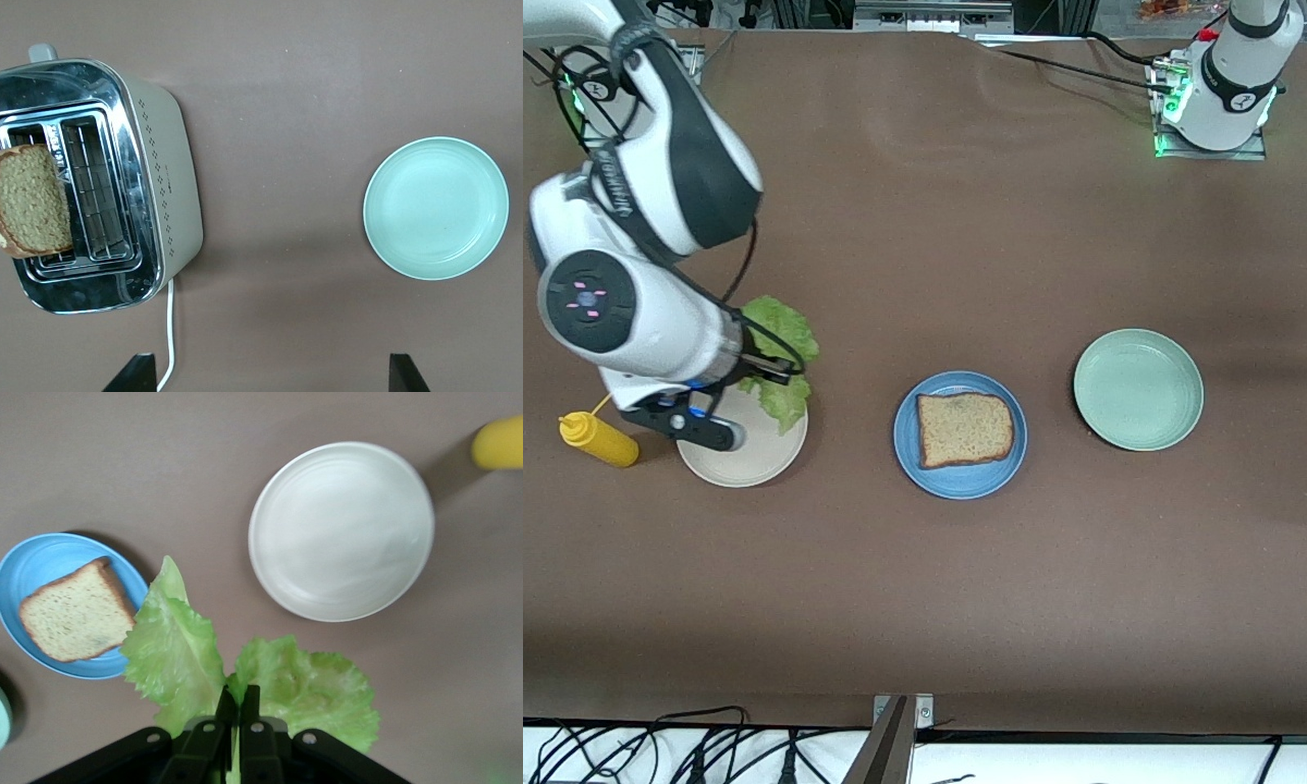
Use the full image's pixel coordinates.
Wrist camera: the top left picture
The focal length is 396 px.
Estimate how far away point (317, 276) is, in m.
0.58
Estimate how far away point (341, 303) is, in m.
0.58
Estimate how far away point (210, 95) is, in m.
0.54
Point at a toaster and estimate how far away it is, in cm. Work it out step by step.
Location: (163, 194)
Edges: (61, 59), (130, 305)
Span in pixels = √((130 − 61)² + (305 − 59)²) = 255 px
Physical span ≈ 24.5 cm
Depth = focal length × physical span / span in pixels = 396 × 24.5 / 255 = 38.0 cm
